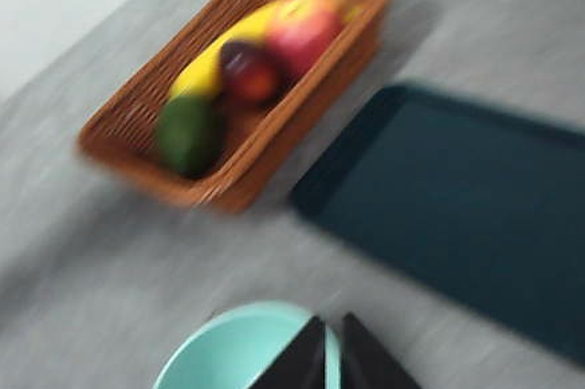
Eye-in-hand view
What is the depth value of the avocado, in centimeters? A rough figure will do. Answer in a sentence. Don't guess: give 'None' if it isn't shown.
I'd say 51 cm.

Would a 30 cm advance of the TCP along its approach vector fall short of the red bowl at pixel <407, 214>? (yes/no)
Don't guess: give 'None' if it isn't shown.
None

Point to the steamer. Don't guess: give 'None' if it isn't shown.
None

